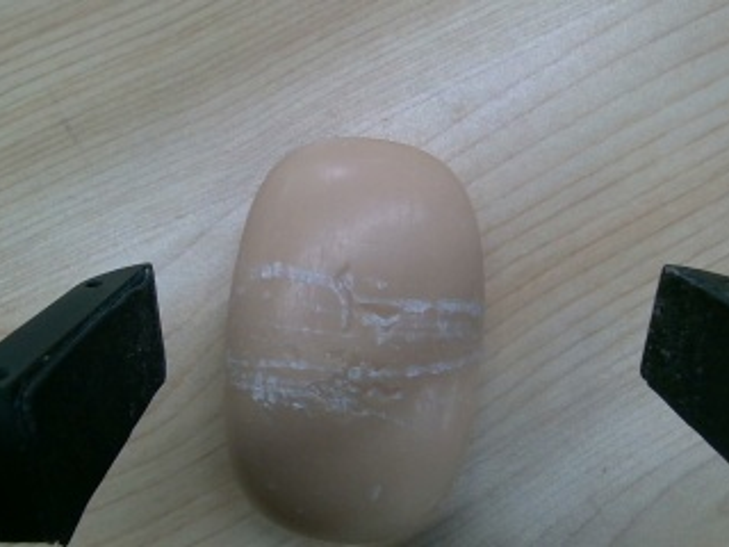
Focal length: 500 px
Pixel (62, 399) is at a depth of 6 cm.
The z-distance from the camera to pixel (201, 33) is 13 cm.
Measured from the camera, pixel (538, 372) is 13 cm away.
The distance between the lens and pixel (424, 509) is 11 cm.
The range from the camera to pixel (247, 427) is 10 cm.
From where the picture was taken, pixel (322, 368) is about 10 cm away.
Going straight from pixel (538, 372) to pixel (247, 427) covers 8 cm.
